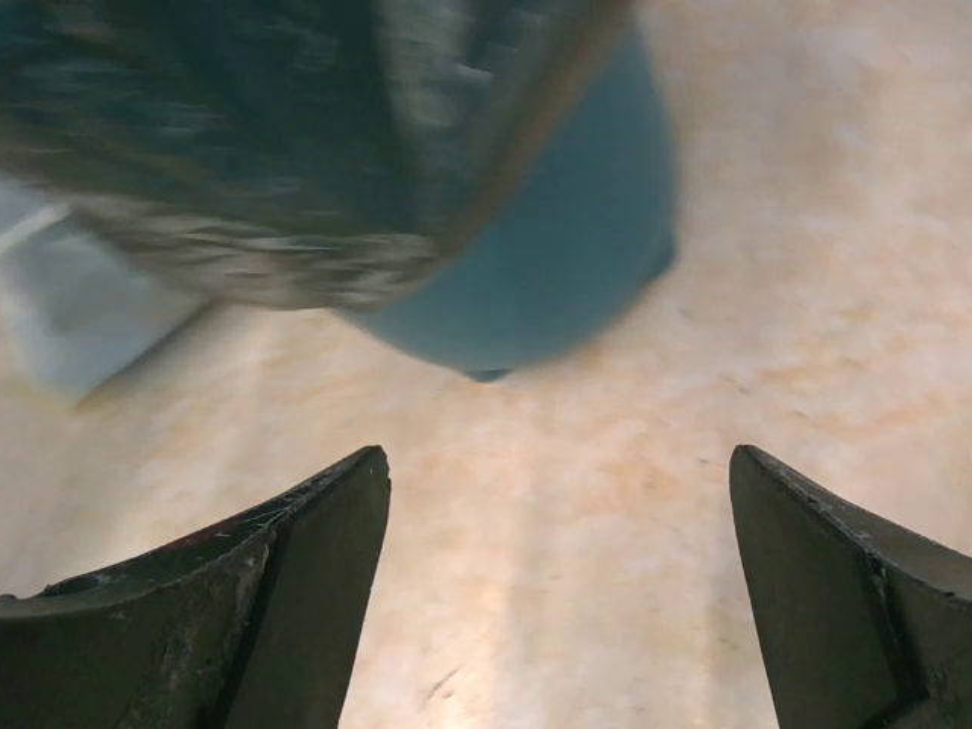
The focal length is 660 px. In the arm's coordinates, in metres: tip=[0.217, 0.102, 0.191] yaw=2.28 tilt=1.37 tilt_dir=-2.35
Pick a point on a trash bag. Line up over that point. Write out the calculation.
Trash bag: at (287, 143)
Spot straight below the gripper: (719, 585)
Error right in the picture ~ -0.044 m
Error up in the picture ~ 0.064 m
Picture right, in the arm's axes = (cos(yaw), sin(yaw)) = (cos(2.28), sin(2.28)) = (-0.651, 0.759)
Picture up, in the arm's axes = (-sin(yaw), cos(yaw)) = (-0.759, -0.651)
Move = error right * picture right + error up * picture up = -0.044 * (-0.651, 0.759) + 0.064 * (-0.759, -0.651) = (-0.020, -0.075) m
Goal = tip + move = (0.217, 0.102) + (-0.020, -0.075) = (0.197, 0.027) m
Distance to move = sqrt((-0.020)**2 + (-0.075)**2) = 0.078 m
Lined up before moving (within 0.02 m)? 0.078 >= 0.02, so no
